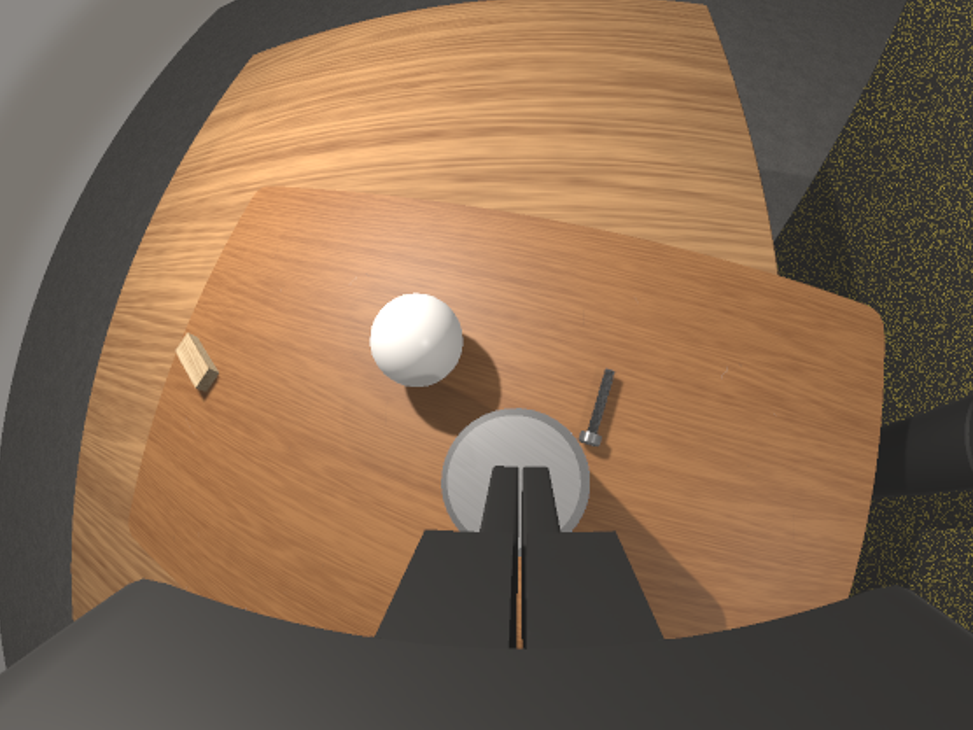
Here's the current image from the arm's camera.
* **lateral correction for the bolt located at (597, 412):** right by 0.052 meters
* **gap fingertips the block located at (196, 363):** 0.386 meters
* **the ball located at (417, 340) target offset from the fingertips:** left by 0.066 meters, then up by 0.046 meters, then forward by 0.129 meters
* **the spot at (818, 452) side-to-side offset from the jaws:** right by 0.224 meters
* **the spot at (518, 632) lateral offset from the jaws:** left by 0.002 meters
* **L/R of the spot at (802, 440) w.r.t. gripper:** right
